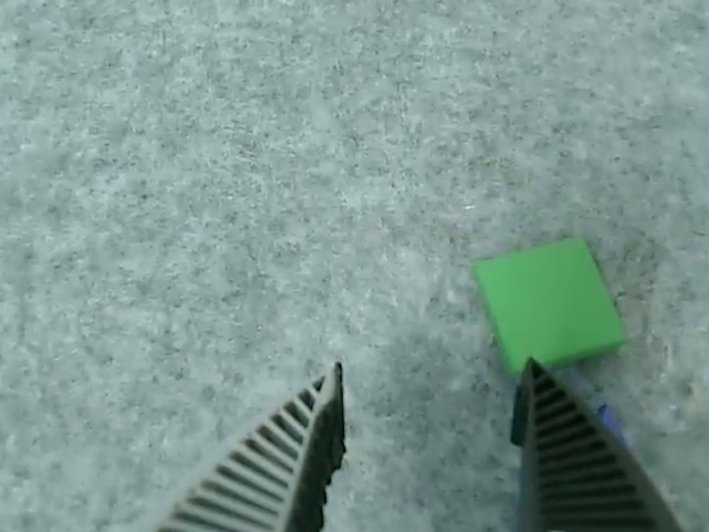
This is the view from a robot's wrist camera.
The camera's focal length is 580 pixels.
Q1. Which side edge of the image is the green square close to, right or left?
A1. right

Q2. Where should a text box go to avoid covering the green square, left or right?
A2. left

